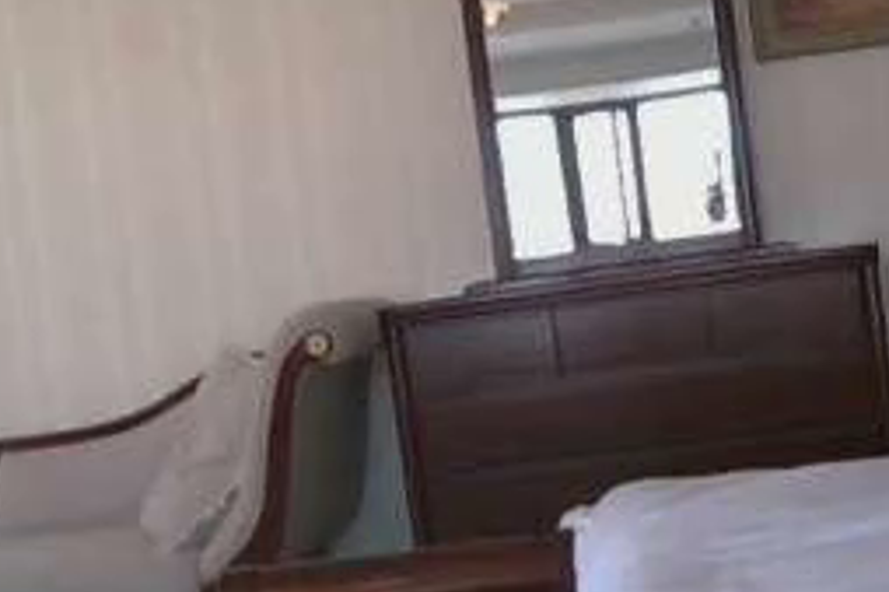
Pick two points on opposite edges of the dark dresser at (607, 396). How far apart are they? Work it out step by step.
Actual size ≈ 113.6 cm
Opposite edges: (402, 424), (887, 359)
Size in the image = √((887 - 402)² + (424 - 359)²) = 489 px
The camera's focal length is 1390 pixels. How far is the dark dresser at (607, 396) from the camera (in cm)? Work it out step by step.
Depth = focal length × actual size / size in the image = 1390 × 113.6 / 489 = 322.9 cm
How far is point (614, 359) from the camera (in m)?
3.20
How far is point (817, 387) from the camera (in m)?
3.20
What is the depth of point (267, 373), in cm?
297.7
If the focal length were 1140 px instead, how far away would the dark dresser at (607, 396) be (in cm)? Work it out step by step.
Depth = focal length × actual size / size in the image = 1140 × 113.6 / 489 = 264.8 cm
